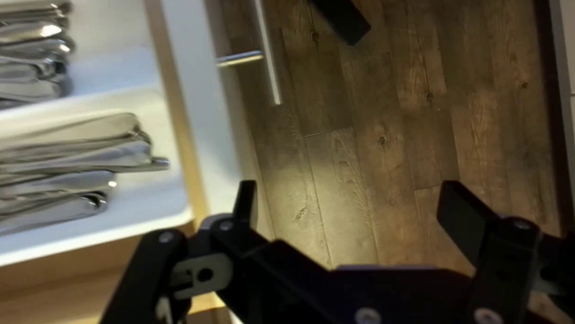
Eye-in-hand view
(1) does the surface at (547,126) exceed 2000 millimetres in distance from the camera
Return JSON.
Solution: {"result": false}
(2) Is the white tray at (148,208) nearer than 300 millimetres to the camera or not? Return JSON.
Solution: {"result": true}
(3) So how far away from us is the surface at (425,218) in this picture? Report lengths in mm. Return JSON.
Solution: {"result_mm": 1071}
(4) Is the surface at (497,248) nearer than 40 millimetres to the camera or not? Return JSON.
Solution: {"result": false}
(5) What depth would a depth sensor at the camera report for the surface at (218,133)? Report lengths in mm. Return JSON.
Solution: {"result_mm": 185}
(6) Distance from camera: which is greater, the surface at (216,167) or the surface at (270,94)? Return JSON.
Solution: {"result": "surface at (270,94)"}
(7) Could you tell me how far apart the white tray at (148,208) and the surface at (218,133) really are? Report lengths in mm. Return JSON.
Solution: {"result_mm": 114}
